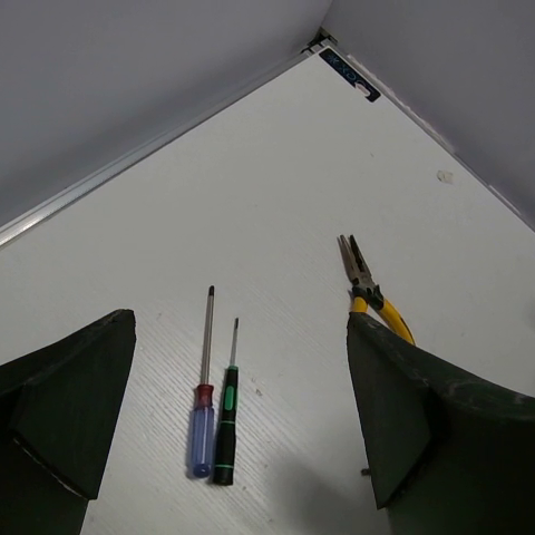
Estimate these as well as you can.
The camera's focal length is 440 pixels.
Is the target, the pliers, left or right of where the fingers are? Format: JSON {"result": "right"}
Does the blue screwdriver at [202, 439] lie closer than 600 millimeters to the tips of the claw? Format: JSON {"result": true}
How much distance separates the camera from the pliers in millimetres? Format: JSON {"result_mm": 481}
